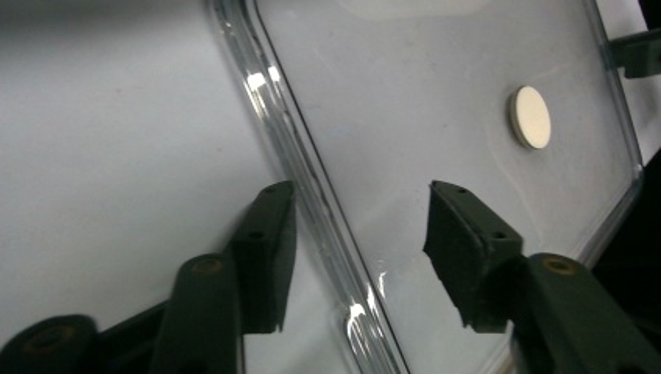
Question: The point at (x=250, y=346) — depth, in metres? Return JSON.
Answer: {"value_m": 0.097}

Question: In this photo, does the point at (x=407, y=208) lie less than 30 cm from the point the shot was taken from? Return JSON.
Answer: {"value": true}

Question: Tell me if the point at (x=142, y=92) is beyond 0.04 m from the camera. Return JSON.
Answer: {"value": true}

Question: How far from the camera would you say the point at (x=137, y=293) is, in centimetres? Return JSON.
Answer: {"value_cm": 8.3}

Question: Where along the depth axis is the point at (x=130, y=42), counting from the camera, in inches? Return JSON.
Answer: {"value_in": 3.5}

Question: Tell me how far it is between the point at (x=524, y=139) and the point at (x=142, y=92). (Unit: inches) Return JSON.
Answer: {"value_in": 7.0}

